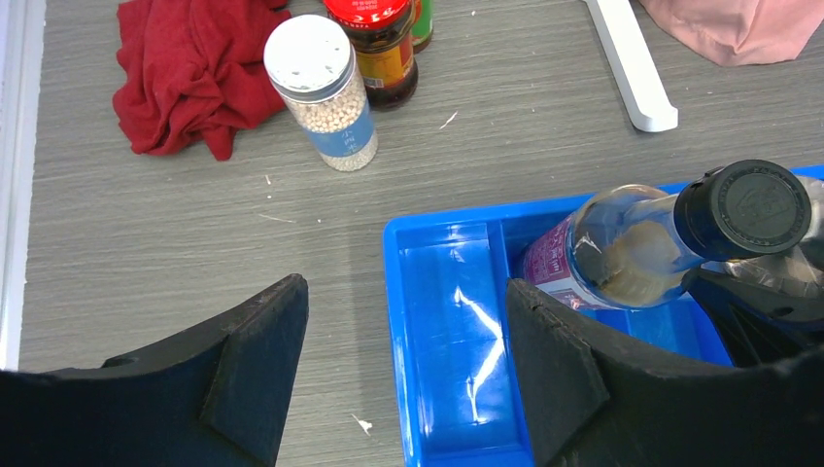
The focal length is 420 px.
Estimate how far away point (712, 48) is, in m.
0.40
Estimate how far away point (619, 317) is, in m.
0.33
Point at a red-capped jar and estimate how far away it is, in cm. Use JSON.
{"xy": [376, 21], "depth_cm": 29.0}
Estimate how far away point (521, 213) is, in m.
0.31
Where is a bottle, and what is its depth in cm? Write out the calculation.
Pixel: (610, 262)
Opposite edges: (648, 187), (681, 293)
Size in the image = √((681 - 648)² + (293 - 187)²) = 111 px
Real size ≈ 5.2 cm
Depth = focal length × real size / size in the image = 420 × 5.2 / 111 = 19.7 cm
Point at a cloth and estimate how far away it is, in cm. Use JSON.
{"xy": [195, 94], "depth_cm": 35.8}
